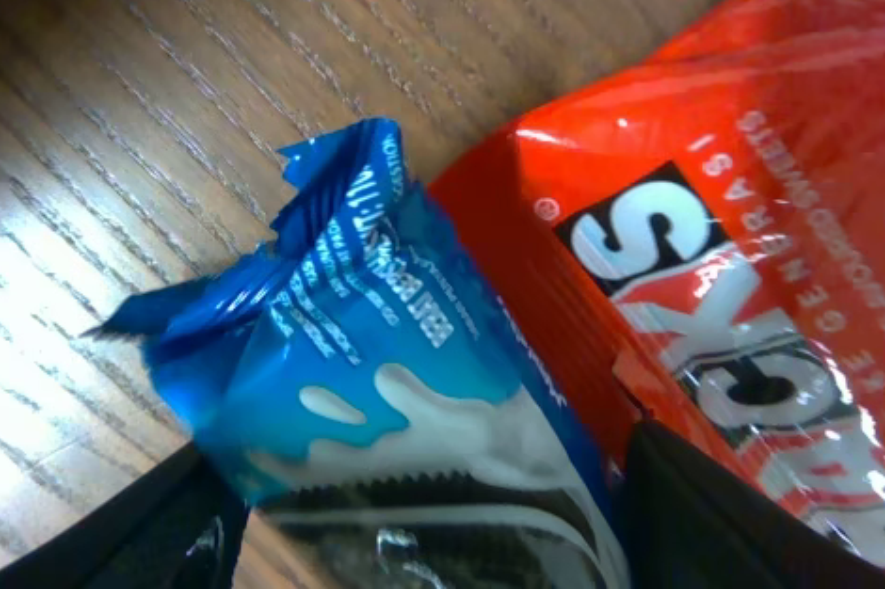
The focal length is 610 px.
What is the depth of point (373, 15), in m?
0.10
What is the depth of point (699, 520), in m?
0.07
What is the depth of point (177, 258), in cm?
10.4
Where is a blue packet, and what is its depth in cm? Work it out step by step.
Location: (349, 373)
Endpoints: (244, 497), (516, 329)
Apparent size = √((516 - 244)² + (497 - 329)²) = 320 px
True size ≈ 4.0 cm
Distance from the camera = focal length · true size / apparent size = 610 · 4.0 / 320 = 7.6 cm
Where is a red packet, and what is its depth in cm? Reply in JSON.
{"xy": [742, 221], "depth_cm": 8.7}
